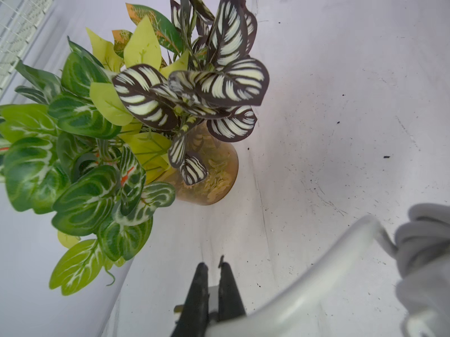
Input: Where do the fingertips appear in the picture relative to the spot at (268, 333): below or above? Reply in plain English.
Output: In the picture, the fingertips are above the spot at (268, 333).
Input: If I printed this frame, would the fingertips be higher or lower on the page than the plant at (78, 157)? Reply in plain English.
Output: The fingertips are lower in the frame.
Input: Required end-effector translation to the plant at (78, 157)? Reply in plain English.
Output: 119 millimeters left, 20 millimeters up and 88 millimeters forward, gripper frame.
